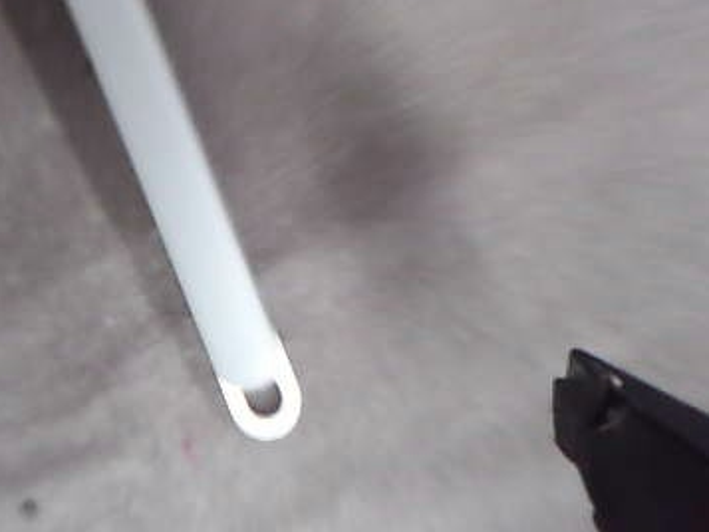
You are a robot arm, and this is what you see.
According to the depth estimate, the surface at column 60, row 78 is 0.247m from the camera.
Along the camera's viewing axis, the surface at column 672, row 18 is 0.286m out.
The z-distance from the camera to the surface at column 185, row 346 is 0.246m.
